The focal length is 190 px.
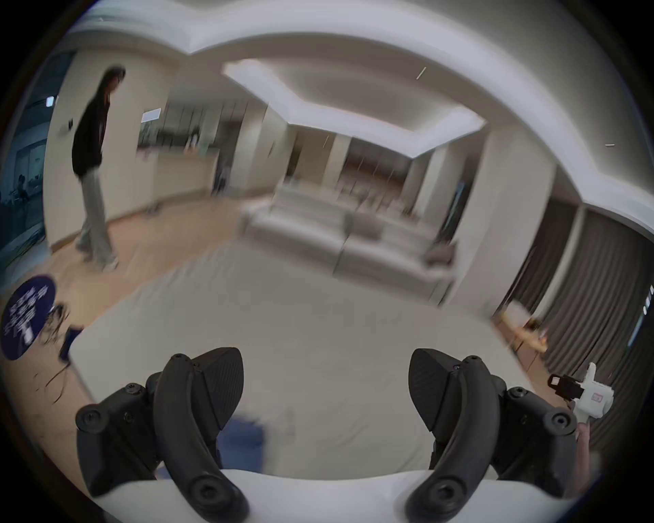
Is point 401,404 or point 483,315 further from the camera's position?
point 483,315

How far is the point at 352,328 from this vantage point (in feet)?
2.827

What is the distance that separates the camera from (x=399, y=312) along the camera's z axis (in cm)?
114.1

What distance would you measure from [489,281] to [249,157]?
5.257 metres

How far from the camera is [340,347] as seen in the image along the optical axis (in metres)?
0.719

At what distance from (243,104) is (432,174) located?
4197 millimetres

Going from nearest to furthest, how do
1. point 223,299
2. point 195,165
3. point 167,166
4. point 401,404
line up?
point 401,404 < point 223,299 < point 167,166 < point 195,165

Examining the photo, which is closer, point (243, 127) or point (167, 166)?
point (167, 166)

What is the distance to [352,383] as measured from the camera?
56.1 centimetres

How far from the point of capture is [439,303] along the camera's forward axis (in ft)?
6.648

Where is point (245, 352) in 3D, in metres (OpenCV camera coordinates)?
(-0.270, 0.296, 0.557)

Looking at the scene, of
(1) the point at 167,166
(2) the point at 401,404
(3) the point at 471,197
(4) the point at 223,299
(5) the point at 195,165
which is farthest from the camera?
(5) the point at 195,165

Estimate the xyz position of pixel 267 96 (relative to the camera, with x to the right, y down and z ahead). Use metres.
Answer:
(-1.212, -3.389, 2.855)

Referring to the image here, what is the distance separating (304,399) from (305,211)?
7.784 ft

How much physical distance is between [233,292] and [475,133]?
3.111 metres

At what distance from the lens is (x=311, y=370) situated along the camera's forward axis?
575mm

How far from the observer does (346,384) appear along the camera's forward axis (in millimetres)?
556

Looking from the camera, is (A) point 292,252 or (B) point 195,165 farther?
(B) point 195,165

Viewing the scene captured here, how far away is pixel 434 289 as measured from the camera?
1.989 m

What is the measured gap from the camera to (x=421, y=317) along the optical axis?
1.150 metres

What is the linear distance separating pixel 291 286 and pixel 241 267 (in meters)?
0.324

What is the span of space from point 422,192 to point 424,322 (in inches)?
123.56

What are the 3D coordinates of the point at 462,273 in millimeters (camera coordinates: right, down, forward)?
(1454, 120, 1747)
